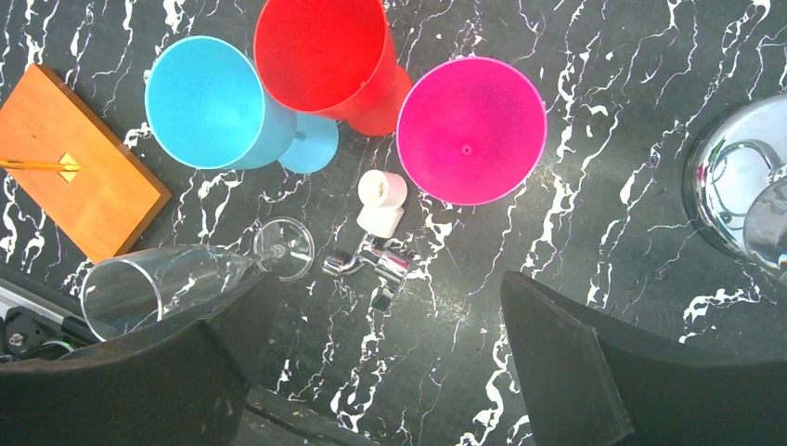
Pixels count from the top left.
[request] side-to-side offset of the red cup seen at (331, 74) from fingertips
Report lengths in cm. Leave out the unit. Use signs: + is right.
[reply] -4.3
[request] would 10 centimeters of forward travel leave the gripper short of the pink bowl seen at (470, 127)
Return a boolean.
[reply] true
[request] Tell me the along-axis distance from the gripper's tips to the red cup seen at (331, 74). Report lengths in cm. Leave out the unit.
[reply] 20.6
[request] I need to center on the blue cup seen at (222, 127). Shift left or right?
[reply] left
